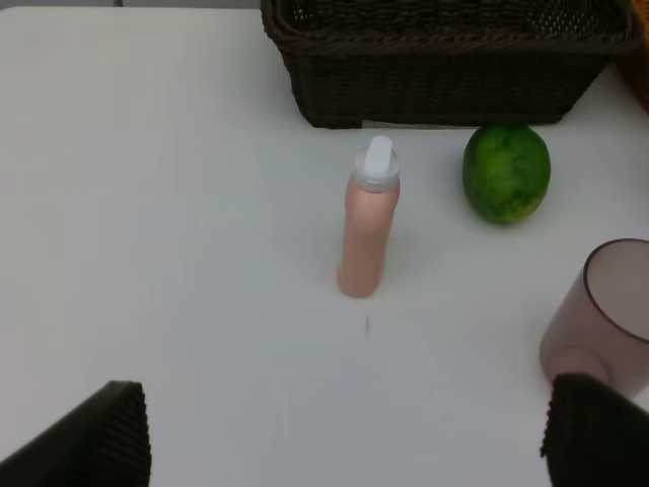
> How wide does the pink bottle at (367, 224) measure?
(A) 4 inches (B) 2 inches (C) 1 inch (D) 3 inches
C
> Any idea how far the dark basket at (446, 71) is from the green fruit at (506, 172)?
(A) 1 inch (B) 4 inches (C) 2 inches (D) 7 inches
B
